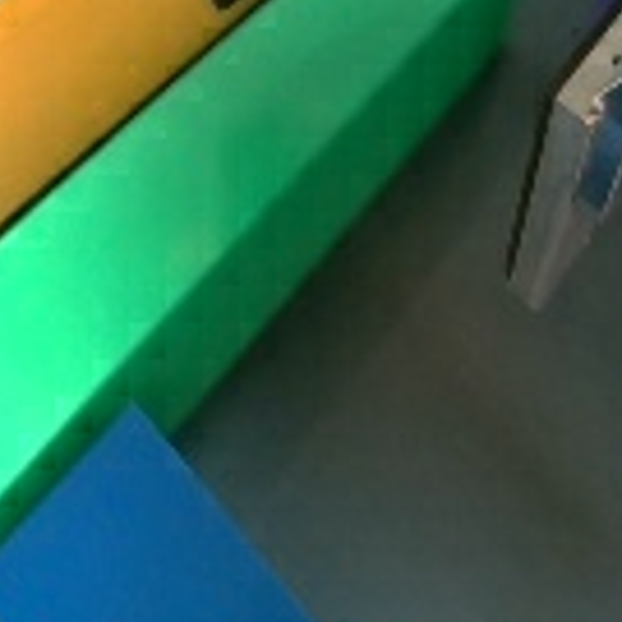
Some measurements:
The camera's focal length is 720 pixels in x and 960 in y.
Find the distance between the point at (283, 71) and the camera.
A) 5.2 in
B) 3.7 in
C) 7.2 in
C
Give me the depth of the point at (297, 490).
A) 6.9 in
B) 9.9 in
A
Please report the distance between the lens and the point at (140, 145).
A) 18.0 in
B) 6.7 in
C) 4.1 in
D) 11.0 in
B
